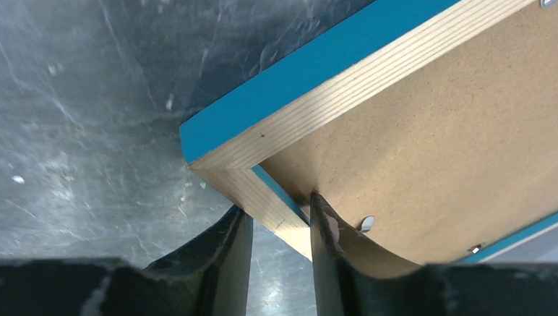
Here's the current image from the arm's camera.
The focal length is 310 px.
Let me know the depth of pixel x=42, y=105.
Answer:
About 8.8 cm.
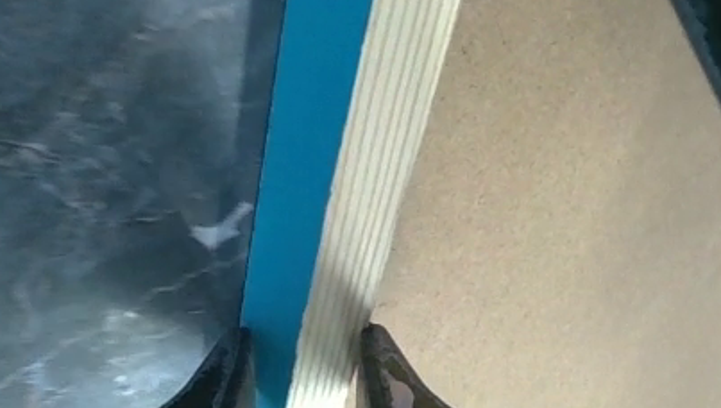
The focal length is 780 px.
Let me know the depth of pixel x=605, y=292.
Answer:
About 21.1 cm.
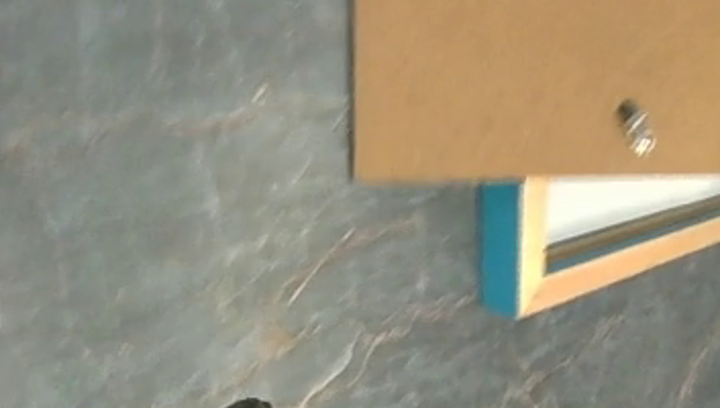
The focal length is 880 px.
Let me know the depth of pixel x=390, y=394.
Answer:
About 32.3 cm.
